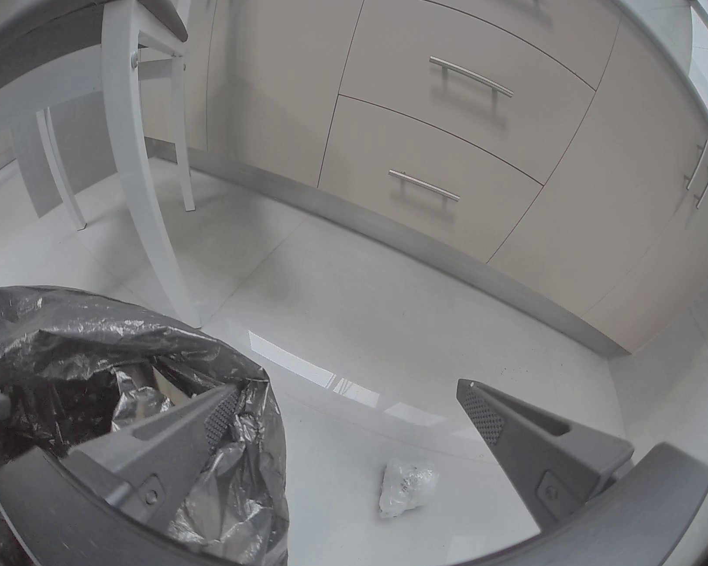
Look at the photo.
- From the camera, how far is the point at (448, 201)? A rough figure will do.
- roughly 44 cm
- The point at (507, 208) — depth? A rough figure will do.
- roughly 40 cm
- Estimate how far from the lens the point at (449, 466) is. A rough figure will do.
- roughly 29 cm
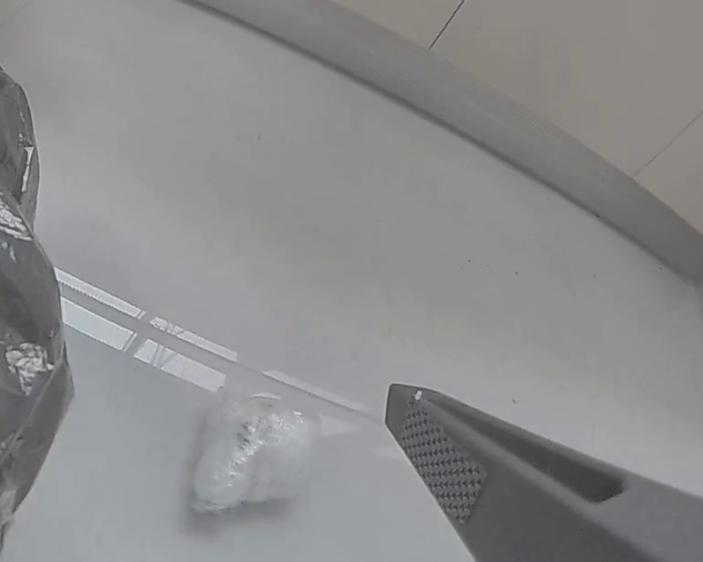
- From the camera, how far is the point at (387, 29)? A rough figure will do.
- roughly 58 cm
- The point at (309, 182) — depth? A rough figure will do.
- roughly 49 cm
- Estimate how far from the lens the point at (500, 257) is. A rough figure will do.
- roughly 61 cm
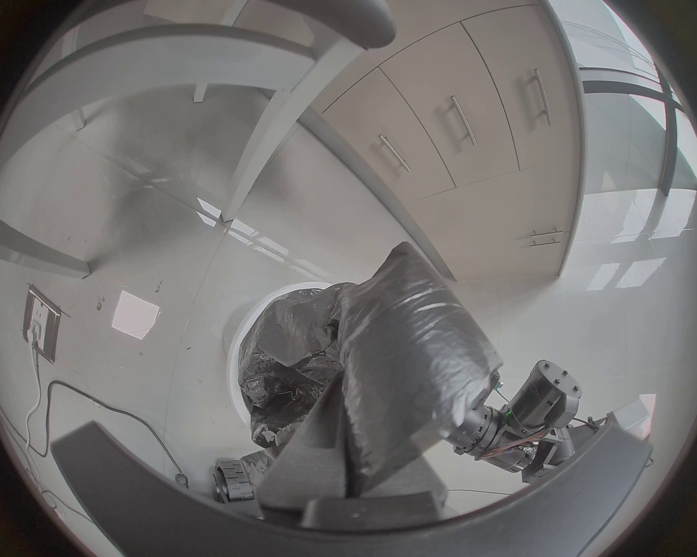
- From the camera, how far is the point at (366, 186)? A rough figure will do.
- roughly 74 cm
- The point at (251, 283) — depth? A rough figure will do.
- roughly 41 cm
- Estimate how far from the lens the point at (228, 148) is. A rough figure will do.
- roughly 37 cm
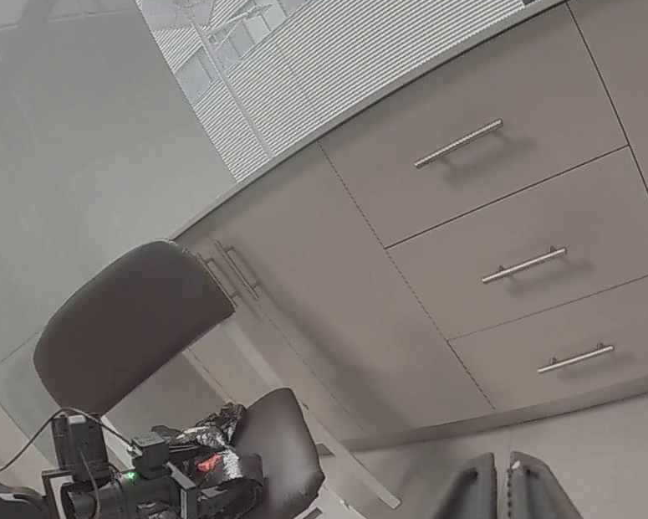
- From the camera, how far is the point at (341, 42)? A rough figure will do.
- roughly 121 cm
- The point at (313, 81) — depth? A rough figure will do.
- roughly 131 cm
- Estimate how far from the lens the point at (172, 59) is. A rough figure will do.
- roughly 151 cm
